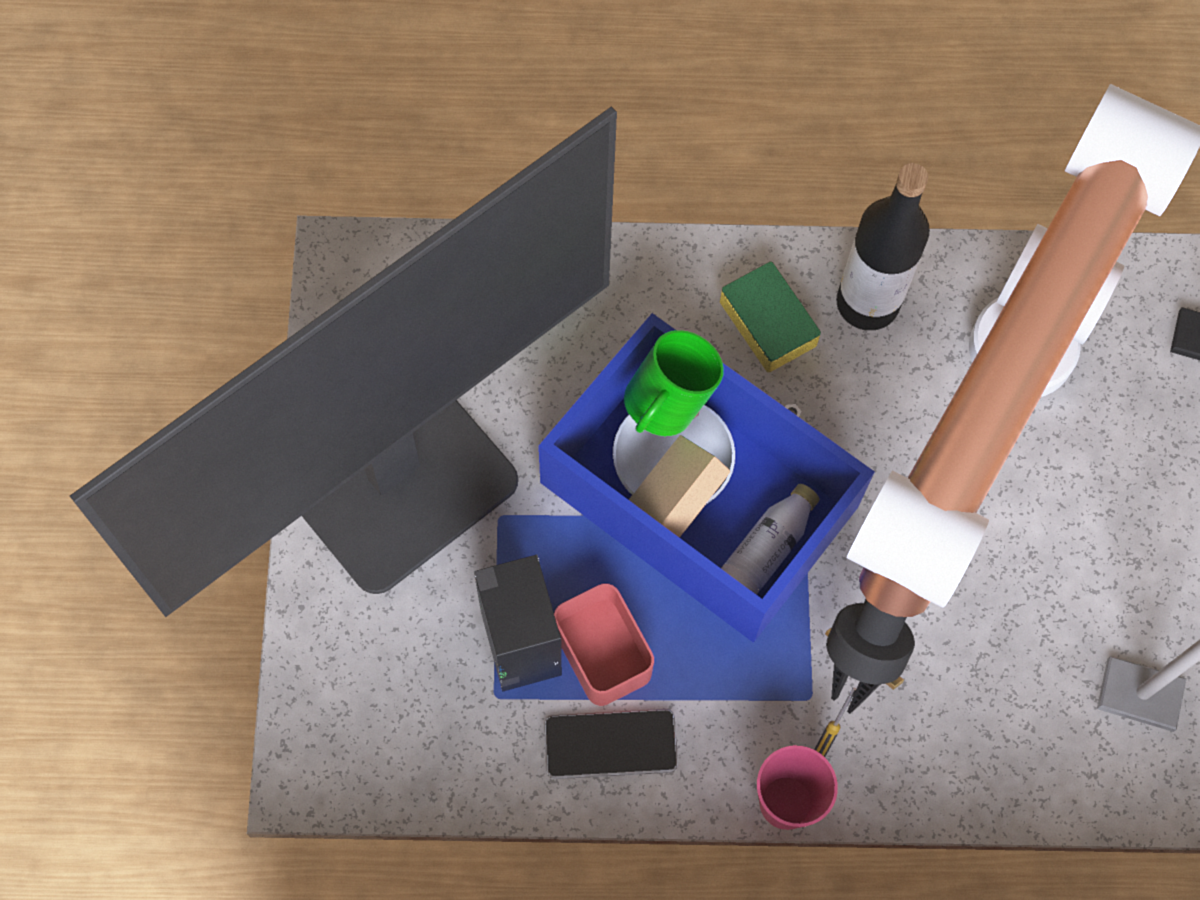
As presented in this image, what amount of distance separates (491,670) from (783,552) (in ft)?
1.129

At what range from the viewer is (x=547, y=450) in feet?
6.357

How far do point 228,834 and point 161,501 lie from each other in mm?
1068

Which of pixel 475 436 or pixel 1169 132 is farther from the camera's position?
pixel 475 436

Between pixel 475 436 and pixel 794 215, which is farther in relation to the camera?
pixel 794 215

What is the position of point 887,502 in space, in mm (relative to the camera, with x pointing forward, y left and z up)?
(1685, -267, -49)

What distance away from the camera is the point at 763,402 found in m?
1.961

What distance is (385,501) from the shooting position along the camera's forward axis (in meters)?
2.032

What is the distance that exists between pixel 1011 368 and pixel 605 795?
0.627 m

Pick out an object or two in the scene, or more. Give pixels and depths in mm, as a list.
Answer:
- cup (796, 787): 1933 mm
- bottle (885, 254): 1948 mm

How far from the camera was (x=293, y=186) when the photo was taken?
2.915 meters

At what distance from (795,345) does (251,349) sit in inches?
41.91

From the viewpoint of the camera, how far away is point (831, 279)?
2148 mm

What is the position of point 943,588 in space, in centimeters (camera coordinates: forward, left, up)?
(168.0, -31.8, -12.8)

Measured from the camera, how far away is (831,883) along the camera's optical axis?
2.544 metres

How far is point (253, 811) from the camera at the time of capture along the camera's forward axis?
1.919m

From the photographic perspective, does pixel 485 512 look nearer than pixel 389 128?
Yes

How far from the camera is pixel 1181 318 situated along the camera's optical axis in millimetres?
2120
